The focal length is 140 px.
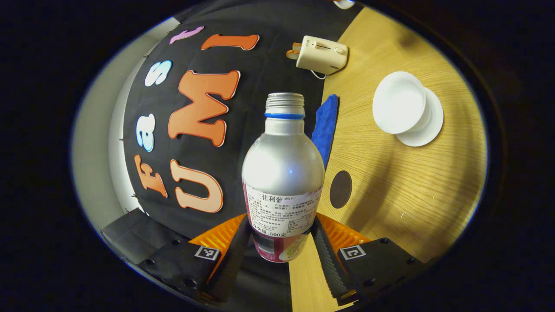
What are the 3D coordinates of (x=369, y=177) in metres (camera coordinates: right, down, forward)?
(0.155, 0.036, 0.195)

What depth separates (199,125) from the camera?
1.639 feet

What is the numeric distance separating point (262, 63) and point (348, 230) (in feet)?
2.229

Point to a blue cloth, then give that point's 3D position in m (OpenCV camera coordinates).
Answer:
[325, 128], at (0.145, -0.102, 0.390)

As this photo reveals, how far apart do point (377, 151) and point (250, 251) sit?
793 millimetres

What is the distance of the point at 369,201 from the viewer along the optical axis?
17.9 cm

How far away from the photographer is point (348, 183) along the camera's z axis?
25.3cm

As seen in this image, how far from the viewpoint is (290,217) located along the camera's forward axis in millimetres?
86

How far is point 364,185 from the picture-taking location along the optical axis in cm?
20.2

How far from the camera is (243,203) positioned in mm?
591

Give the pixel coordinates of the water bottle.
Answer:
(282, 173)

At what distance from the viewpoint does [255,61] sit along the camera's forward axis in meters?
0.469

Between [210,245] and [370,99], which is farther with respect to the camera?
[370,99]

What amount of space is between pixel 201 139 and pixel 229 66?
1.281 ft

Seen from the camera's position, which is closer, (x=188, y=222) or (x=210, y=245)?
(x=210, y=245)

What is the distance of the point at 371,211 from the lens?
0.539ft

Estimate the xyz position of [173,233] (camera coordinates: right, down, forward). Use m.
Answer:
(-0.714, 0.587, 0.607)

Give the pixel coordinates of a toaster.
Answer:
(321,53)

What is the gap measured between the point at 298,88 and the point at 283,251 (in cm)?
62.4

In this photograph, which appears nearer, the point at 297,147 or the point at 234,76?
the point at 297,147
